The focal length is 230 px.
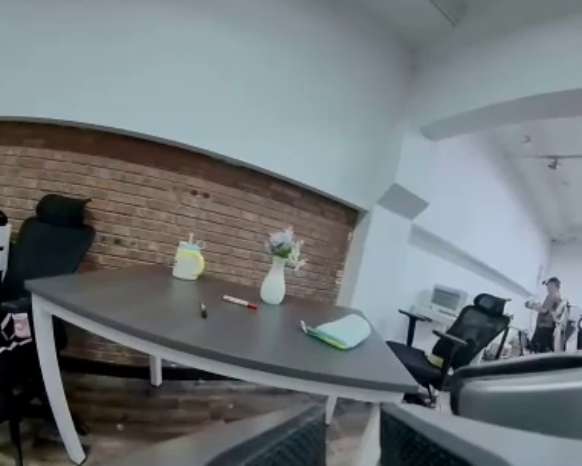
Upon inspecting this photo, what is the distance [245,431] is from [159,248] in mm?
1512

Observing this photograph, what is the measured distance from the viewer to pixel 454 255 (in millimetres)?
2267

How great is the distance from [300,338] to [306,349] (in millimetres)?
76

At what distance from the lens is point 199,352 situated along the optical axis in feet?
1.551

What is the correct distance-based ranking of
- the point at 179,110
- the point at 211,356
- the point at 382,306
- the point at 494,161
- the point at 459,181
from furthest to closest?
the point at 494,161 → the point at 459,181 → the point at 382,306 → the point at 179,110 → the point at 211,356

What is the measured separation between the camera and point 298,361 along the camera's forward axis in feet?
1.569

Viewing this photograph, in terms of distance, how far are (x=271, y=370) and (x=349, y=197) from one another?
1.390 meters

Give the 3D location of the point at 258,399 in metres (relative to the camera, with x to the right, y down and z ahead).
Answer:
(-0.267, 1.054, 1.282)

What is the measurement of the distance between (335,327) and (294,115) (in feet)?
4.428

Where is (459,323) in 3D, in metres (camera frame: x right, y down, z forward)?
(1.352, 0.688, 1.443)

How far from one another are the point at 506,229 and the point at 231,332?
3.793 meters

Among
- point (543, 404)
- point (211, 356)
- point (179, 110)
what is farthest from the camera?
point (179, 110)

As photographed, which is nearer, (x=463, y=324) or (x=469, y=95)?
(x=469, y=95)

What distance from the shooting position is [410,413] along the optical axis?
6.3 cm

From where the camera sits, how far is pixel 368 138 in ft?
5.560

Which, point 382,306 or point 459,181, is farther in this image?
point 459,181

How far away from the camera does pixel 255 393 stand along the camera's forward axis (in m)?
1.345

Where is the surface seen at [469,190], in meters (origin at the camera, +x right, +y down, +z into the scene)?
(1.929, -0.595, 2.142)

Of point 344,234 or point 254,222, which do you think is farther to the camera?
point 344,234

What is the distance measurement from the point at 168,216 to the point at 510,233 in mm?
4151

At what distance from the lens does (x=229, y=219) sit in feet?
4.938

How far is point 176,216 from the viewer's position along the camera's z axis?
4.602 ft

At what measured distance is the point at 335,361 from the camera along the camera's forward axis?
0.502 m
